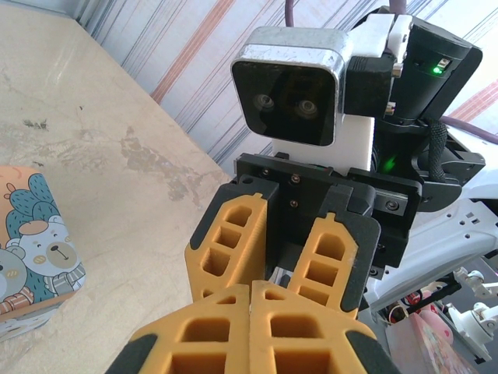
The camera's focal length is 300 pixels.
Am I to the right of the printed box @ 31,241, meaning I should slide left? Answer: Yes
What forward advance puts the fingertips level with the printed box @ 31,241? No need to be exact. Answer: Still 0.12 m.
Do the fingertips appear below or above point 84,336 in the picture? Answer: The fingertips appear above point 84,336 in the picture.
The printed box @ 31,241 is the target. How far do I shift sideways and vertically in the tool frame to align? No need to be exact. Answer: You'd move 0.17 m left and 0.07 m down.
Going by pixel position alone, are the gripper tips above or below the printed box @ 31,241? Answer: The gripper tips appear below the printed box @ 31,241 in the picture.
